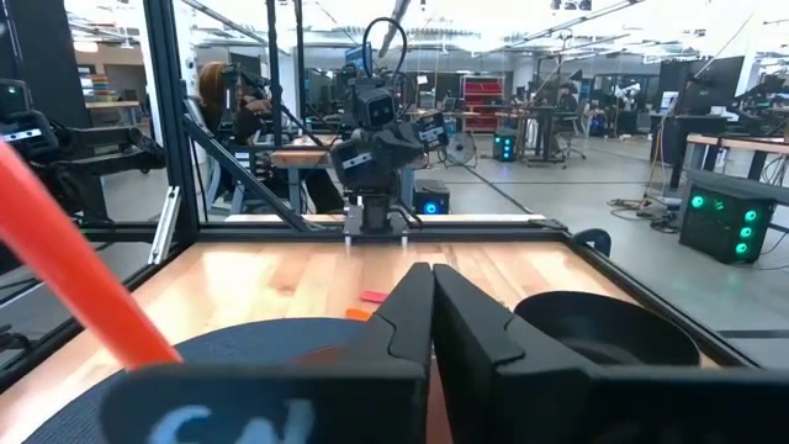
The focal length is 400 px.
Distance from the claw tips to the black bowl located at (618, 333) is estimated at 42.8 centimeters.
